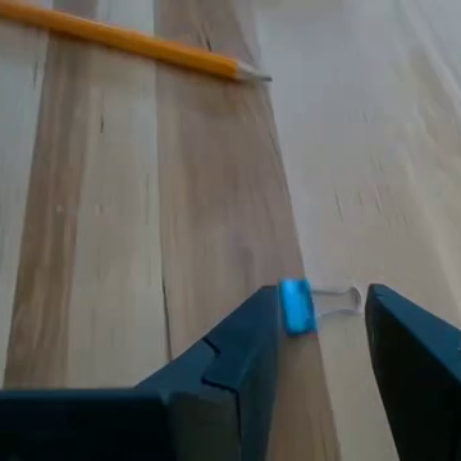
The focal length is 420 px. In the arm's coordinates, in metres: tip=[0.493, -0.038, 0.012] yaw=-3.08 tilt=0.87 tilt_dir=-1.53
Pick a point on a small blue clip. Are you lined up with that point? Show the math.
Small blue clip: pixel (295, 305)
Where the gripper would land, going straight down: (323, 324)
Gap right in the picture ≈ -0.009 m
Gap up in the picture ≈ 0.005 m
Picture right, in the arm's axes = (cos(yaw), sin(yaw)) = (cos(-3.08), sin(-3.08)) = (-0.998, -0.062)
Picture up, in the arm's axes = (-sin(yaw), cos(yaw)) = (0.062, -0.998)
Move = gap right · picture right + gap up · picture up = -0.009 · (-0.998, -0.062) + 0.005 · (0.062, -0.998) = (0.009, -0.004) m
New position = tip + move = (0.493, -0.038) + (0.009, -0.004) = (0.502, -0.042) m
Length of the move = √(0.009² + (-0.004)²) = 0.010 m
Lined up (within 0.02 m)? 0.010 < 0.02, so yes
